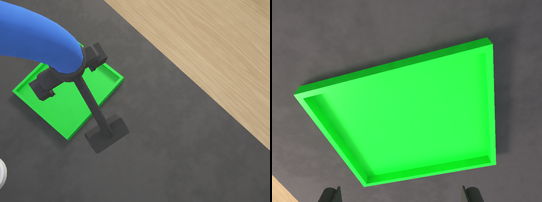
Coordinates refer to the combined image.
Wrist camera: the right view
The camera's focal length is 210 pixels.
1. Estimate depth: the spot at pixel (403, 21). No need to be exact.
I'd estimate 19 cm.
2. Please report the distance between the lens and the tray at (410, 114). No need to be exact.
It's roughly 25 cm from the lens.
3. Tell me the distance from the viewpoint to the spot at pixel (424, 141). No need to be exact.
I'd estimate 28 cm.
